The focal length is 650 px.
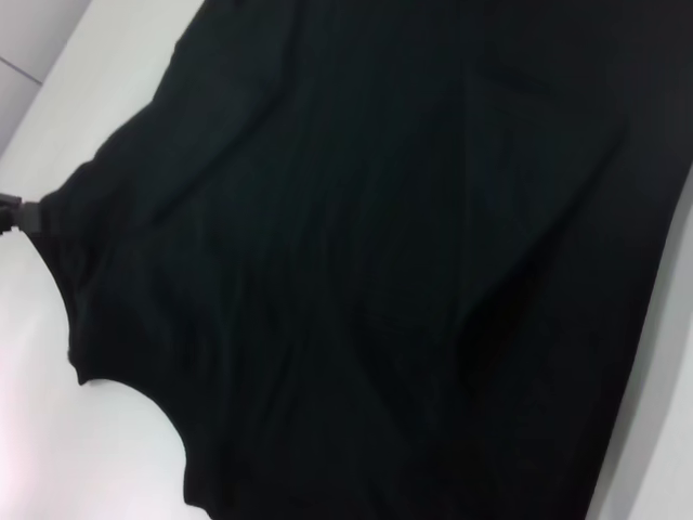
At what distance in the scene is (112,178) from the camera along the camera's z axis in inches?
20.55

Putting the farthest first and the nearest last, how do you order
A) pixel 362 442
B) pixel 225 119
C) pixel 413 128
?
pixel 225 119
pixel 413 128
pixel 362 442

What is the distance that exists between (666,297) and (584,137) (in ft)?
0.245

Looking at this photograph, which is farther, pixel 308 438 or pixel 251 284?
pixel 251 284

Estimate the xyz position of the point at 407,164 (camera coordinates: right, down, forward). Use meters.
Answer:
(0.028, -0.049, 0.330)

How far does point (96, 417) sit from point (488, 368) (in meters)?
0.269

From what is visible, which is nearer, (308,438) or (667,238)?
(667,238)

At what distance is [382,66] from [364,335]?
160 mm

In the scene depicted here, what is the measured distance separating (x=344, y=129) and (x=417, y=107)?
49 millimetres

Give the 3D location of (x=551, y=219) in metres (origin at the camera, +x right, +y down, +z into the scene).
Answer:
(0.080, -0.017, 0.266)

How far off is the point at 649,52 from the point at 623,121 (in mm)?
33

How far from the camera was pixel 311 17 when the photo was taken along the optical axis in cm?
44.1

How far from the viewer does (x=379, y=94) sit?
364 mm

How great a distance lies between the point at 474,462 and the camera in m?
0.248

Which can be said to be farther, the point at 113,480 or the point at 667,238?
the point at 113,480

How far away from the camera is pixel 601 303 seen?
245 millimetres

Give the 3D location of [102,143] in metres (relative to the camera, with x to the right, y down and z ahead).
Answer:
(-0.217, -0.103, 0.573)

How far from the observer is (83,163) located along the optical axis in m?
0.575

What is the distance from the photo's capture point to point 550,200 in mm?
269

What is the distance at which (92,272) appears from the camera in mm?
487

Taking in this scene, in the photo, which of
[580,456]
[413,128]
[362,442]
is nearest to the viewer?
[580,456]

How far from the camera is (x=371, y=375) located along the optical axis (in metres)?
0.292

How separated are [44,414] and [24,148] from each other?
0.370 m
